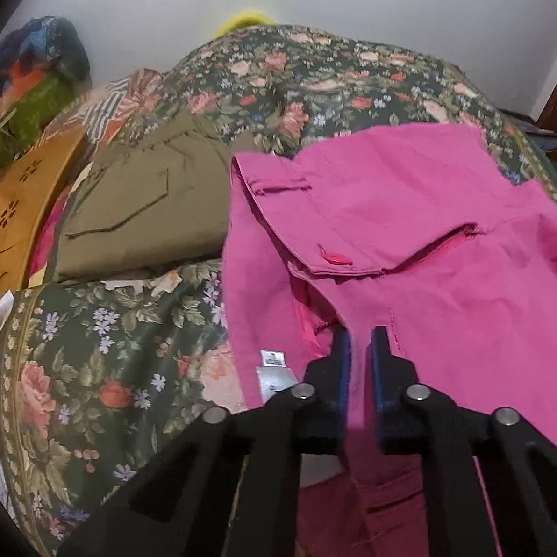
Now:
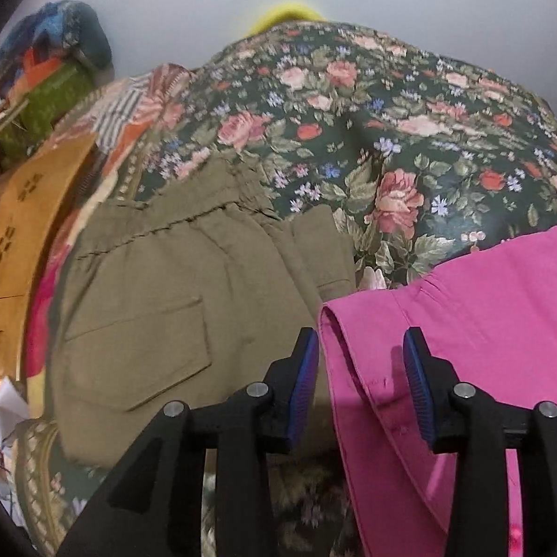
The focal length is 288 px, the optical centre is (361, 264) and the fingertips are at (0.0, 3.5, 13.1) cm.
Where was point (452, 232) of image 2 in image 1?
[327, 132]
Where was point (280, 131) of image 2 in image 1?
[227, 101]
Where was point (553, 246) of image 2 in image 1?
[407, 134]
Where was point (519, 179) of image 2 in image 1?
[385, 100]
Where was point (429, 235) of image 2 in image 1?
[311, 136]
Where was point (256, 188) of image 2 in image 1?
[207, 126]
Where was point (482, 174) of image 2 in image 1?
[353, 99]
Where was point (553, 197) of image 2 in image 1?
[418, 111]
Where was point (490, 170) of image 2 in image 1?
[360, 97]
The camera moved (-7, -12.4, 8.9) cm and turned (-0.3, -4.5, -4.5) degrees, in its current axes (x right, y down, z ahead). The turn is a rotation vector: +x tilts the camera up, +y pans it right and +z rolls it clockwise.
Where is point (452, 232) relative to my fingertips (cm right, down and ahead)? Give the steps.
Match in image 1: (327, 132)
Lens distortion: too large to triangulate
Estimated depth ≈ 20.3 cm
Right of the camera ≈ 6.6 cm
Down from the camera ≈ -2.3 cm
Offset = (right, down, depth) - fingertips = (6.6, -2.3, 20.3) - (0.0, 3.5, 13.1) = (6.6, -5.8, 7.2) cm
If I closed now, would that point be between the fingertips? no
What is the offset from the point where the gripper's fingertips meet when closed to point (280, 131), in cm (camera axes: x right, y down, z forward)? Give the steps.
Match in image 1: (227, 101)
Lens distortion: too large to triangulate
Estimated depth ≈ 29.0 cm
Right of the camera ≈ -9.2 cm
Down from the camera ≈ -14.9 cm
Offset = (right, down, depth) - fingertips = (-9.2, -14.9, 29.0) - (0.0, 3.5, 13.1) = (-9.2, -18.4, 15.9) cm
If I closed now, would that point be between the fingertips? no
